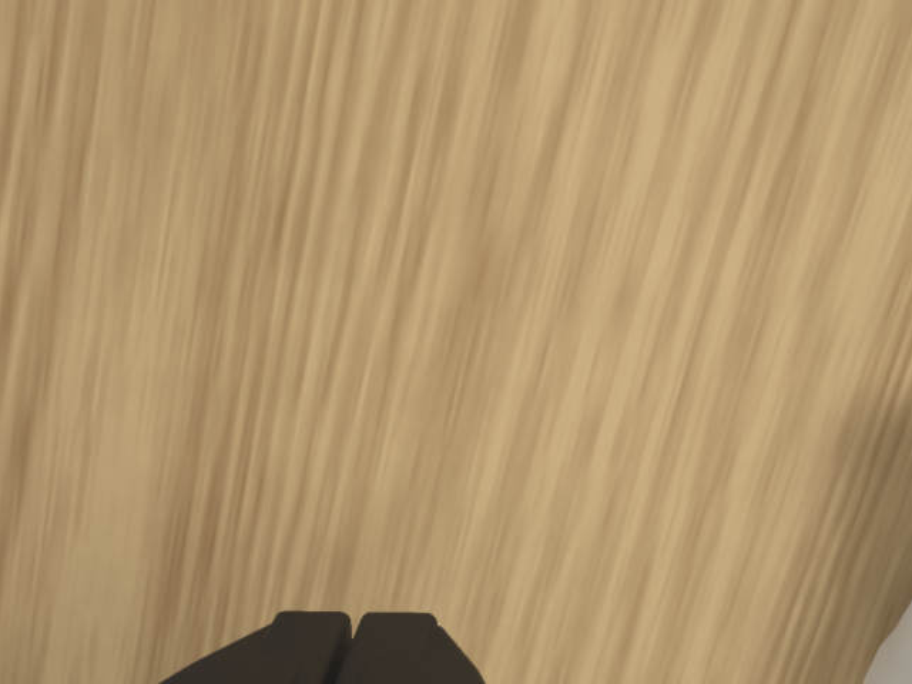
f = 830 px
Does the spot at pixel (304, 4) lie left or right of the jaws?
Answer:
left
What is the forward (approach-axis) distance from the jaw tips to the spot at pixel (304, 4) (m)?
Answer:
0.057 m
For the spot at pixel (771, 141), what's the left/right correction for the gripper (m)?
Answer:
right by 0.059 m
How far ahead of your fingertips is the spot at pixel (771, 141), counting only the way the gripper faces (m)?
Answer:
0.059 m
